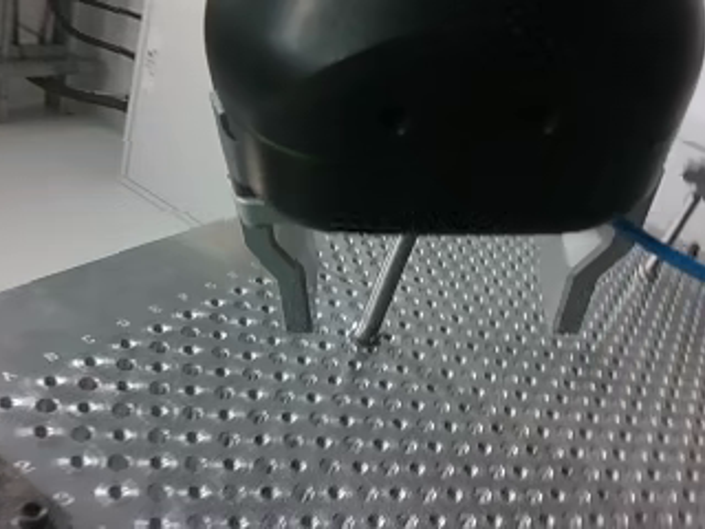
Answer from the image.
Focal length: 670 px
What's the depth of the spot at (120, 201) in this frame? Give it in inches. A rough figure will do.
It's roughly 70 in from the lens.
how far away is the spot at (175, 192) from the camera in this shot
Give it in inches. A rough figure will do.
69 in.
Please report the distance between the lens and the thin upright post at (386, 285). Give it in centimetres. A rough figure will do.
36 cm from the camera.
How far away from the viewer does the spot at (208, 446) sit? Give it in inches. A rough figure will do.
11 in from the camera.
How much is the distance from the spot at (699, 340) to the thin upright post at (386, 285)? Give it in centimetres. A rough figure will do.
My estimate is 30 cm.
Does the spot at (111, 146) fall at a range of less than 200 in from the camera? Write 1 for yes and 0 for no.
1
